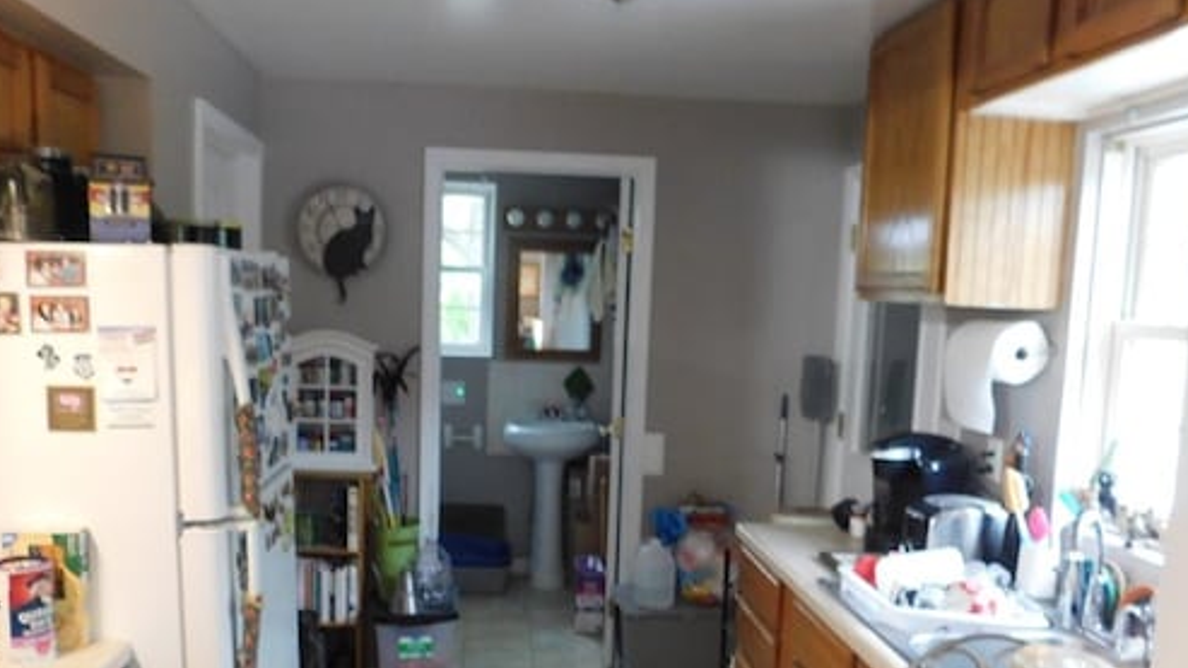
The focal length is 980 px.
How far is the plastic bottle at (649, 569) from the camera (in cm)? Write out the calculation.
Endpoints: (653, 537), (653, 610)
True size ≈ 26.7 cm
Size in the image = 610 - 537 = 73 px
Distance from the camera = focal length * true size / size in the image = 980 * 26.7 / 73 = 358.4 cm
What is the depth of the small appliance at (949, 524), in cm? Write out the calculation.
Endpoints: (906, 515), (1005, 534)
True size ≈ 23.8 cm
Size in the image = sqrt((1005 - 906)^2 + (534 - 515)^2) = 101 px
Distance from the camera = focal length * true size / size in the image = 980 * 23.8 / 101 = 230.9 cm
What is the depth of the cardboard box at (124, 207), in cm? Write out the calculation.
Endpoints: (120, 179), (120, 243)
True size ≈ 12.2 cm
Size in the image = 243 - 179 = 64 px
Distance from the camera = focal length * true size / size in the image = 980 * 12.2 / 64 = 186.8 cm
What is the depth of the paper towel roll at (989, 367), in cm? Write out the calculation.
Endpoints: (989, 321), (989, 436)
True size ≈ 29.2 cm
Size in the image = 436 - 321 = 115 px
Distance from the camera = focal length * true size / size in the image = 980 * 29.2 / 115 = 248.8 cm
